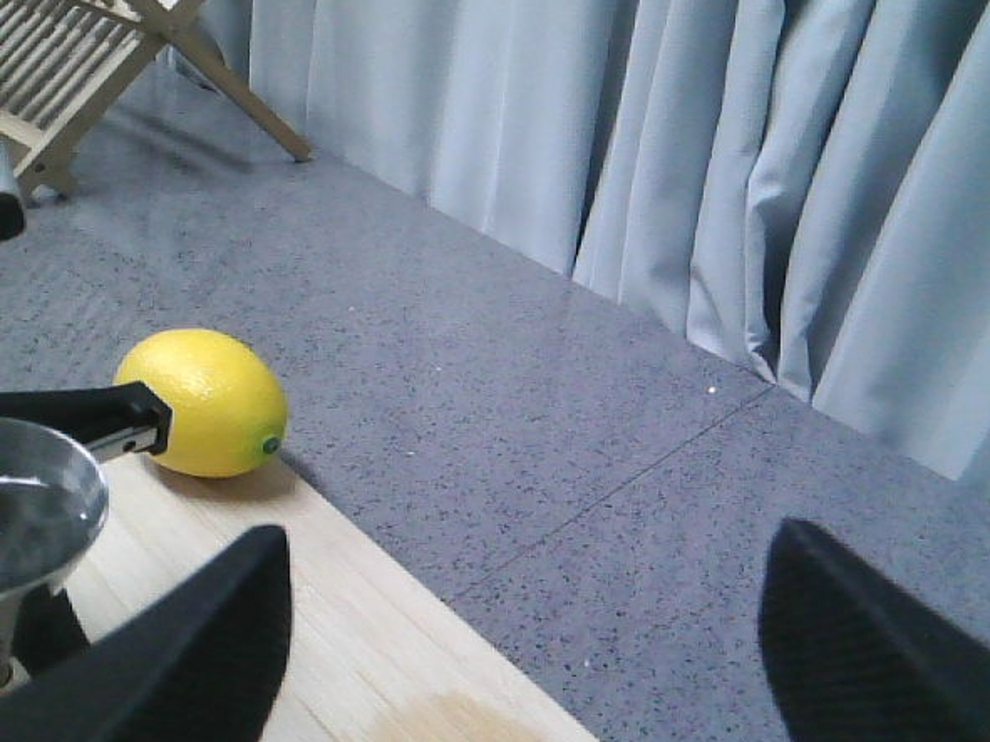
Input: The jigger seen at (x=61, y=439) is where the lemon needs to go. Does it have to move closer to the camera or farther from the camera?
Output: closer
Input: Sideways direction to move the gripper toward the jigger?
Output: left
Input: Relative to the lemon, is the gripper on the left side? Reply YES or NO.
Output: NO.
